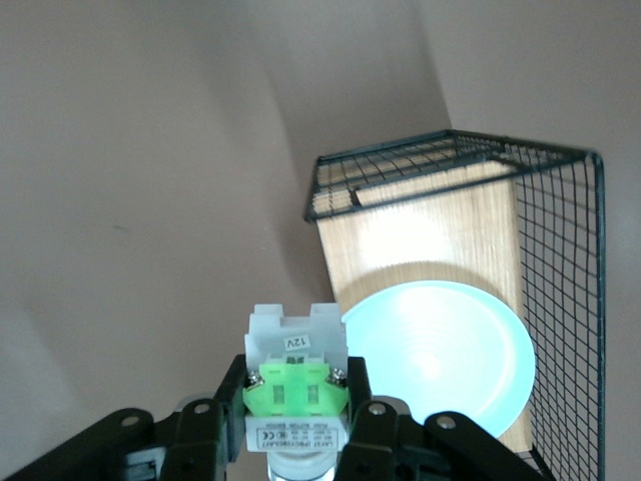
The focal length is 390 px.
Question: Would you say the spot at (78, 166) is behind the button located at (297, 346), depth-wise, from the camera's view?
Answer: yes

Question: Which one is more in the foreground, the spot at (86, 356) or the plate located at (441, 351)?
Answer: plate located at (441, 351)

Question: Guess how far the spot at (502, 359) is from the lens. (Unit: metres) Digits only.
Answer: 0.338

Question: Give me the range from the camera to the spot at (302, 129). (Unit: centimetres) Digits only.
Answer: 43.4

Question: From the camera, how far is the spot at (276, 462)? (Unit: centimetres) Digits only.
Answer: 14.4

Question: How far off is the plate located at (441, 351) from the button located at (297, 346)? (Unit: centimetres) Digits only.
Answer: 23.2

